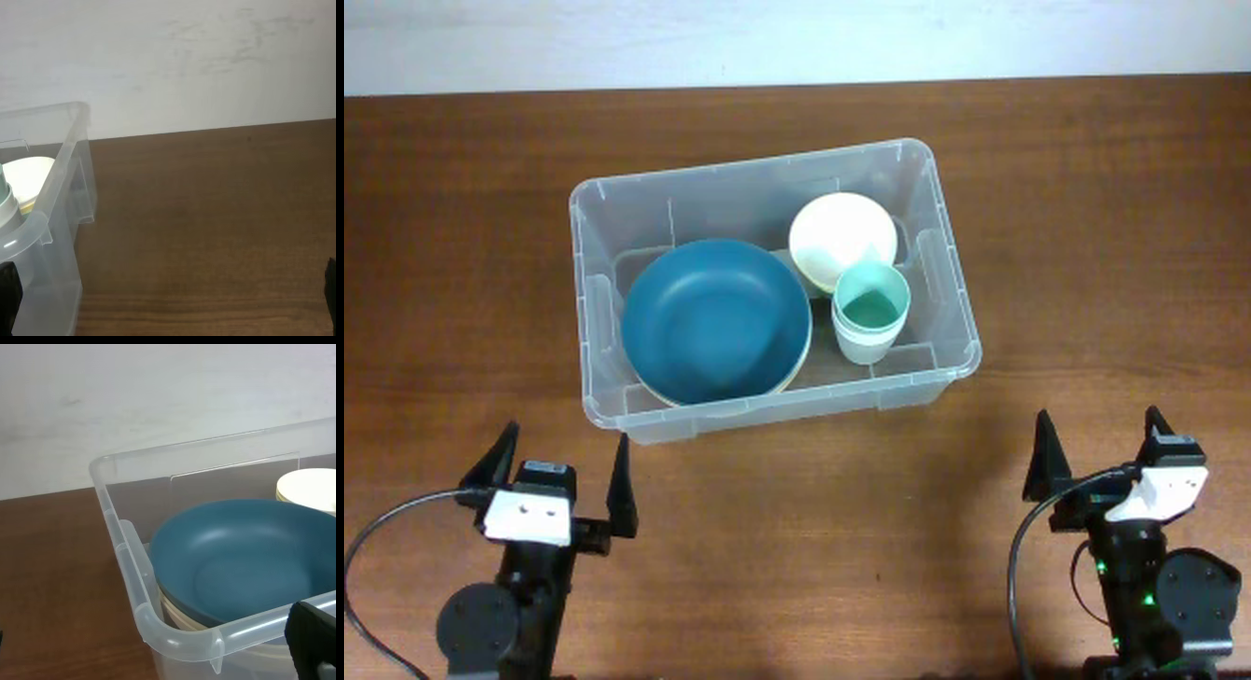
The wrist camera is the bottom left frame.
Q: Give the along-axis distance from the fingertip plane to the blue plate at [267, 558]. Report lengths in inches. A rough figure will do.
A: For the fingertips to be even with the blue plate at [267, 558], the arm must advance 8 inches.
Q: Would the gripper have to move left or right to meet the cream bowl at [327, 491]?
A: The side of the gripper that the cream bowl at [327, 491] is on is the right.
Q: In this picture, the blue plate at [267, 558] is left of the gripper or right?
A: Aligning the TCP with the blue plate at [267, 558] requires a shift to the right.
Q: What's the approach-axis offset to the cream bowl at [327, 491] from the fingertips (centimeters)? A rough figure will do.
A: For the fingertips to be even with the cream bowl at [327, 491], the arm must advance 31 centimeters.
